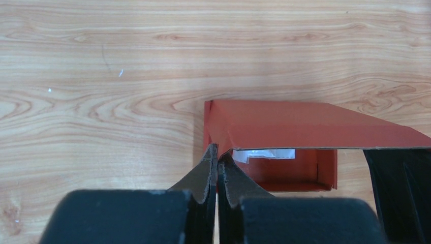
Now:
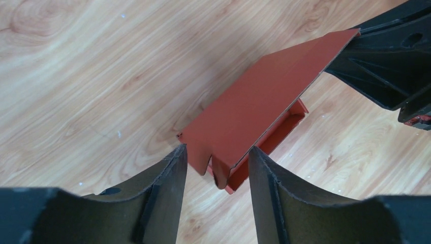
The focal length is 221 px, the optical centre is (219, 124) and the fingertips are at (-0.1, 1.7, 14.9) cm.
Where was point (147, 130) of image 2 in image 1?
[149, 89]
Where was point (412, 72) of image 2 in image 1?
out of view
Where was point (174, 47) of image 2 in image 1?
[228, 36]
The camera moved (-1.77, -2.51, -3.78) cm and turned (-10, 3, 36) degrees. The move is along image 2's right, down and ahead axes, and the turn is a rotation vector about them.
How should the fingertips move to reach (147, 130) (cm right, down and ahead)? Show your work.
Same point in image 1: (149, 89)
Lens distortion: small
With the camera's turn undone = (149, 89) rotated by (10, -3, -36) degrees = (115, 104)
Shift in x = 115 - 147 = -32 px
Pixels from centre = 115 - 219 = -104 px
Depth = (focal length * move right - pixels from centre * move ahead) / shift = (221 * (-1.77) - (-104) * (-3.78)) / (-32) = (-391.17 - 393.12) / (-32) = -784.29 / (-32) = 24.5 cm
Right of the camera = (x - centre x) * depth / focal length = (147 - 219) * 24.5 / 221 = -8.0 cm
Down from the camera = (y - centre y) * depth / focal length = (130 - 124) * 24.5 / 221 = 0.7 cm
Offset = (right, down, depth) - fingertips = (-8.0, 0.7, 24.5) - (-0.1, 1.7, 14.9) = (-7.9, -1.0, 9.6) cm
Would closing now pinch that exact spot? no
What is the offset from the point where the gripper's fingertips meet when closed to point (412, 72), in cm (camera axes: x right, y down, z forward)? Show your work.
Same point in image 1: out of view, so can't triangulate
Estimated depth ~ 14.5 cm
Right of the camera ~ 12.9 cm
Down from the camera ~ -3.4 cm
Offset = (right, down, depth) - fingertips = (12.9, -3.4, 14.5) - (-0.1, 1.7, 14.9) = (13.0, -5.1, -0.4) cm
Would closing now pinch that exact spot? no
